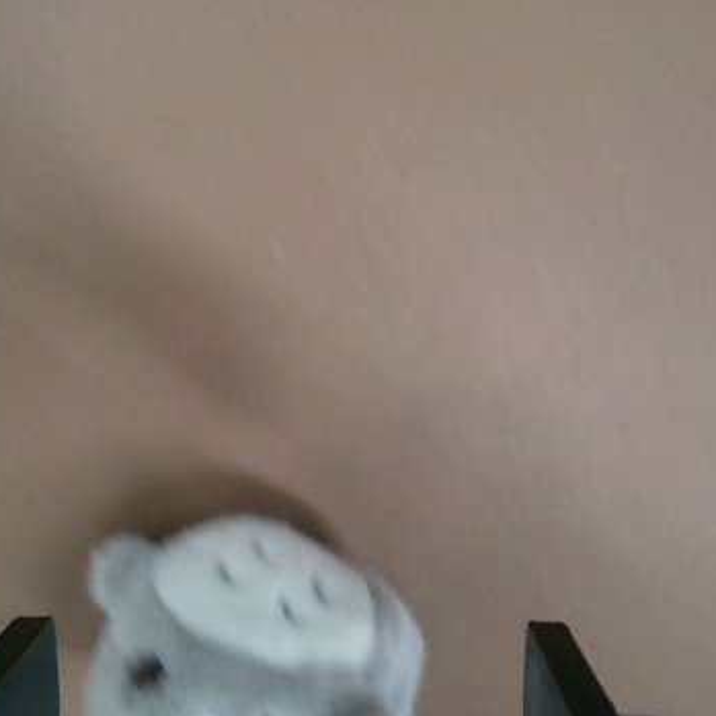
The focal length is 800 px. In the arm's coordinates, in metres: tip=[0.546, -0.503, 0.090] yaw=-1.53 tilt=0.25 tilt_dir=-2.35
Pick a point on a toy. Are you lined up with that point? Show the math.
Toy: pixel (243, 686)
Going straight down, the gripper lands at: (269, 551)
Offset right in the picture ≈ -0.010 m
Offset up in the picture ≈ -0.023 m
Picture right, in the arm's axes = (cos(yaw), sin(yaw)) = (cos(-1.53), sin(-1.53)) = (0.041, -0.999)
Picture up, in the arm's axes = (-sin(yaw), cos(yaw)) = (0.999, 0.041)
Move = offset right × picture right + offset up × picture up = -0.010 × (0.041, -0.999) + (-0.023) × (0.999, 0.041) = (-0.023, 0.009) m
Target = tip + move = (0.546, -0.503) + (-0.023, 0.009) = (0.523, -0.494) m
Distance to move = √((-0.023)² + 0.009²) = 0.025 m
Lined up (within 0.02 m)? 0.025 ≥ 0.02, so no
